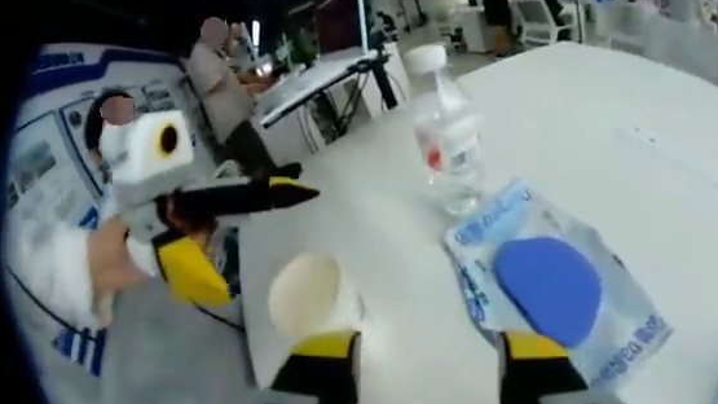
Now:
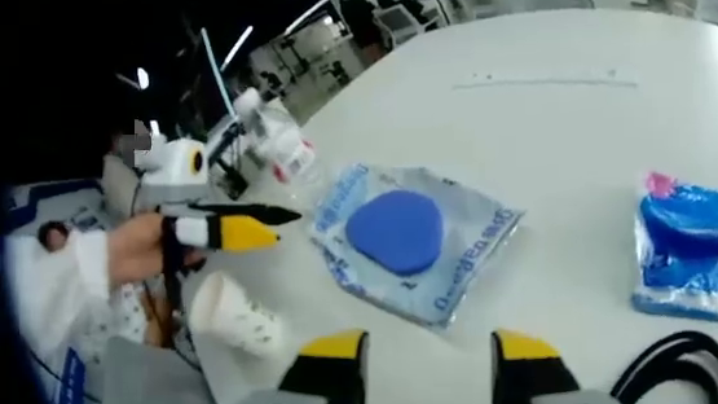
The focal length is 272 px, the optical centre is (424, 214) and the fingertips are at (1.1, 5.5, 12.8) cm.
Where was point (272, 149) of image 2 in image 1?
[441, 131]
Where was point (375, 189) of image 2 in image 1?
[535, 226]
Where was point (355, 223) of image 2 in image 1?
[507, 256]
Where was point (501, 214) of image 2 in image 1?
[654, 320]
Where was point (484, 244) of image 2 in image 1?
[637, 348]
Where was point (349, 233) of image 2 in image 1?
[499, 266]
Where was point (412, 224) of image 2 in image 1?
[571, 289]
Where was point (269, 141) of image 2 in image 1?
[443, 122]
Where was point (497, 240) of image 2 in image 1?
[649, 349]
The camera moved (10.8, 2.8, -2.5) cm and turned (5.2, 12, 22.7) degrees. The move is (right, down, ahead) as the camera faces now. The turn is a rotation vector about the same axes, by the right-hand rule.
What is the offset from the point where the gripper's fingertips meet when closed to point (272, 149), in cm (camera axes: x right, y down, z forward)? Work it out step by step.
Same point in image 1: (441, 131)
Lens distortion: too large to triangulate
Depth ≈ 25.4 cm
Right of the camera ≈ -16.5 cm
Down from the camera ≈ -7.0 cm
Offset = (right, down, depth) − fingertips = (-16.5, -7.0, 25.4) − (1.1, 5.5, 12.8) = (-17.6, -12.5, 12.6) cm
Between the fingers? no
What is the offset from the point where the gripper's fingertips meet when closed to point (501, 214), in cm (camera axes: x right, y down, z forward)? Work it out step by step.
Same point in image 1: (654, 320)
Lens distortion: too large to triangulate
Depth ≈ 19.8 cm
Right of the camera = (x − centre x) × depth / focal length = (501 − 424) × 19.8 / 272 = 5.6 cm
Down from the camera = (y − centre y) × depth / focal length = (214 − 214) × 19.8 / 272 = 0.0 cm
Offset = (right, down, depth) − fingertips = (5.6, 0.0, 19.8) − (1.1, 5.5, 12.8) = (4.5, -5.5, 7.0) cm
Between the fingers? no
